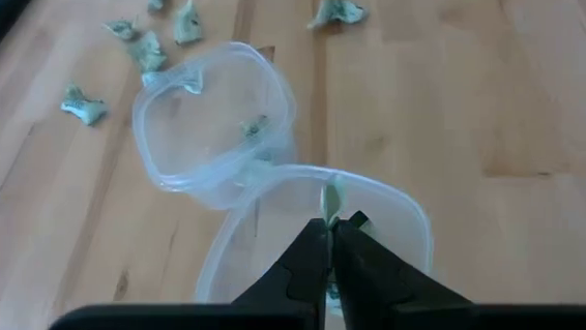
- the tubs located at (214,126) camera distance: 25cm.
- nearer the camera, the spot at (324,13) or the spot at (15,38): The spot at (324,13).
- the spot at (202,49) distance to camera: 31cm.
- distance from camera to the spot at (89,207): 24cm.
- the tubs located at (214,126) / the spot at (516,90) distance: 20cm.
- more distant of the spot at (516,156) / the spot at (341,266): The spot at (516,156).
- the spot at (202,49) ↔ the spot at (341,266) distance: 28cm.
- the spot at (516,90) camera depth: 21cm.
